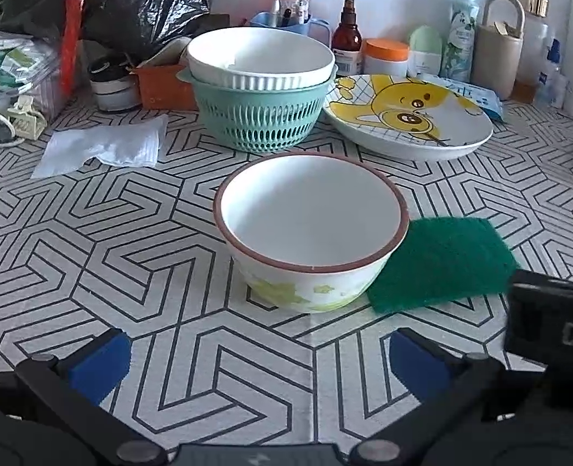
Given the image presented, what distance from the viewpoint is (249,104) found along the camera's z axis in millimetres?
331

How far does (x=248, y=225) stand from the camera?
10.48 inches

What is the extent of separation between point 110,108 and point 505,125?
1.724 feet

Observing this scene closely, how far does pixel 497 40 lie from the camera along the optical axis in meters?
0.498

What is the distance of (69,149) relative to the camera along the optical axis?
1.302 feet

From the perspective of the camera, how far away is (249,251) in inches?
8.11

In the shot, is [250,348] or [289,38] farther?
[289,38]

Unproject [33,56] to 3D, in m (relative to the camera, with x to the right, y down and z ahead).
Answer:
(-0.308, -0.220, 0.401)

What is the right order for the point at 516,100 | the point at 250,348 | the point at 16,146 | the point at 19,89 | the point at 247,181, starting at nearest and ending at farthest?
the point at 250,348, the point at 247,181, the point at 19,89, the point at 16,146, the point at 516,100

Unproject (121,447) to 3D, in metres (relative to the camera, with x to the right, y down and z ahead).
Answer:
(-0.027, 0.036, 0.058)

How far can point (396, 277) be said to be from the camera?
0.894 feet

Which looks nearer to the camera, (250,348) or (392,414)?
(392,414)

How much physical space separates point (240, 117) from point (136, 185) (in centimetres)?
11.4

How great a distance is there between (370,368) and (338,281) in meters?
0.058

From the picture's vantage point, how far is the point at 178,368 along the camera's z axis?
0.720ft

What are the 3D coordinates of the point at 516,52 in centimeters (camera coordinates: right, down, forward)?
(34.9, -26.8, 50.1)

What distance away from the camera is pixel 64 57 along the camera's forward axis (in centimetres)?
41.2

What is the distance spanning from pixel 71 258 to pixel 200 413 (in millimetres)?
165

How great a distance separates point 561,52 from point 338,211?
585mm

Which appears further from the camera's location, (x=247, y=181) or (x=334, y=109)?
(x=334, y=109)

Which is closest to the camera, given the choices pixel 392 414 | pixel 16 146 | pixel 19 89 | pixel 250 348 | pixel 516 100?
pixel 392 414

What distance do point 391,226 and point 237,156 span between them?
7.89 inches

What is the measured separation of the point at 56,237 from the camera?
30.0cm
